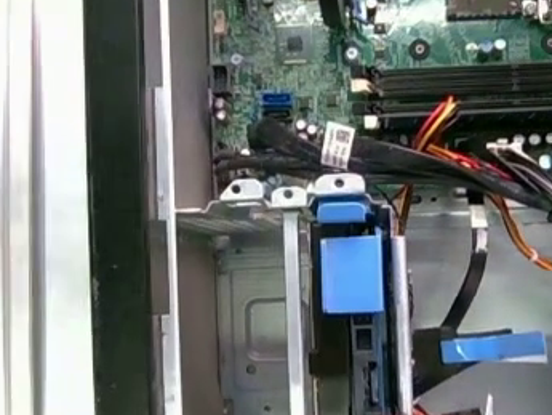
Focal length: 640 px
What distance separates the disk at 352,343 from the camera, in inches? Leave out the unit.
8.6
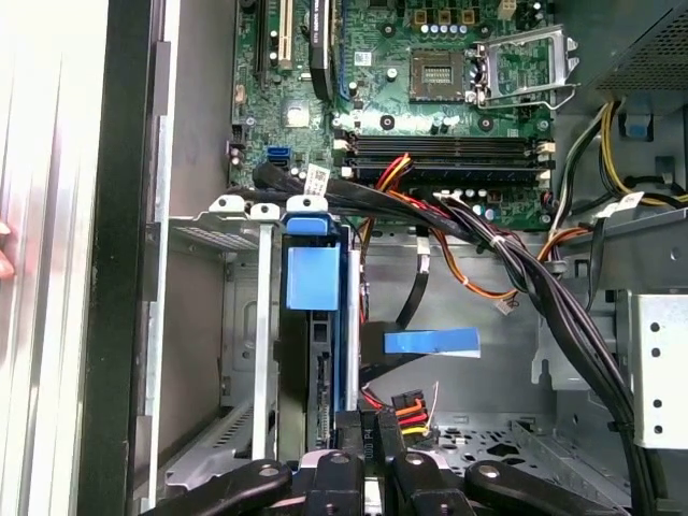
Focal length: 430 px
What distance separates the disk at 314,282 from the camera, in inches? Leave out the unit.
7.0
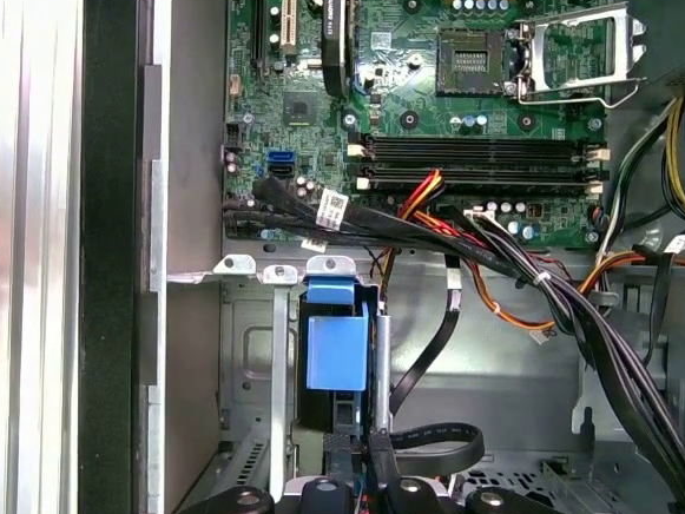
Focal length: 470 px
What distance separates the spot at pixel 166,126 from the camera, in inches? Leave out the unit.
6.1
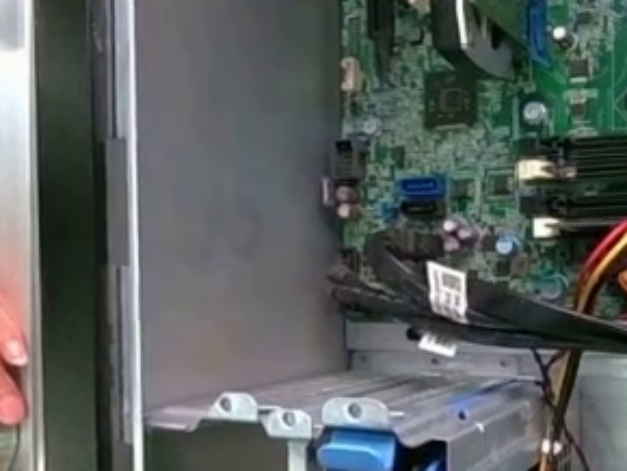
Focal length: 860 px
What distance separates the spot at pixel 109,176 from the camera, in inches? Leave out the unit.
8.6
